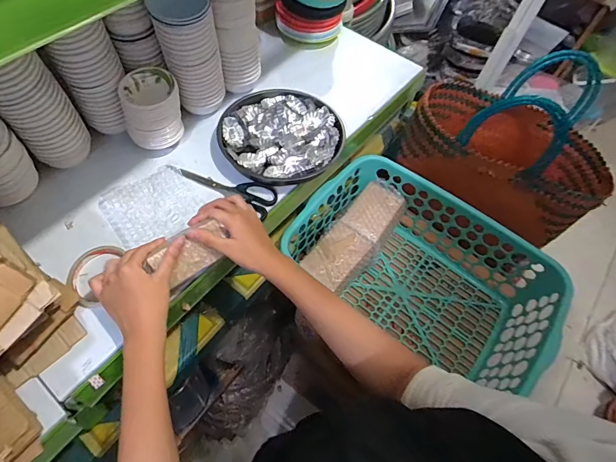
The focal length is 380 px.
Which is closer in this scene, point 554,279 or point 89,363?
point 89,363

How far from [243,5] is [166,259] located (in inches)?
17.25

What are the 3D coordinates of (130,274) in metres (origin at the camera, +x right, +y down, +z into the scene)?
(-0.212, 0.052, 0.439)

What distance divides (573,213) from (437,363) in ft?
1.225

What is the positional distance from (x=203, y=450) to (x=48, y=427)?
956 mm

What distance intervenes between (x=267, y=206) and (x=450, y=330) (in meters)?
0.445

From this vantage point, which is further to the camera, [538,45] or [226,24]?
[538,45]

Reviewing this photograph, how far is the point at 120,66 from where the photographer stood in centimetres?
58.0

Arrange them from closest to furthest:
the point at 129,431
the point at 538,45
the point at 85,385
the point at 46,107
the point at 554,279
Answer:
the point at 129,431
the point at 85,385
the point at 46,107
the point at 554,279
the point at 538,45

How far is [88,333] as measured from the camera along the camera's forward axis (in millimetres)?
482

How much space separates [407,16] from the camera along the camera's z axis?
1.938 m

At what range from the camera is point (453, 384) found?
1.392 ft

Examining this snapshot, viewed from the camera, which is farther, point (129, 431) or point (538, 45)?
point (538, 45)

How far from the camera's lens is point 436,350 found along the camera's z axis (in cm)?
74.0

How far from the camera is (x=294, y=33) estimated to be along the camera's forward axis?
83.1cm

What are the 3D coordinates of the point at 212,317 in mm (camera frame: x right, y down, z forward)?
(-166, 149, 644)

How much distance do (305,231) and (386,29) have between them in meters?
0.877

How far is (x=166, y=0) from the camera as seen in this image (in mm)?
525

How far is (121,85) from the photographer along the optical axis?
572mm

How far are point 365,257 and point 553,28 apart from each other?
1896 mm

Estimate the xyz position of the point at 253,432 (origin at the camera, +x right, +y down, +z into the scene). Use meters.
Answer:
(-0.195, 0.712, 1.330)

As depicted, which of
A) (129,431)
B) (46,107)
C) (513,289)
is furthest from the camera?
(513,289)

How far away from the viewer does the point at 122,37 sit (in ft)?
1.830
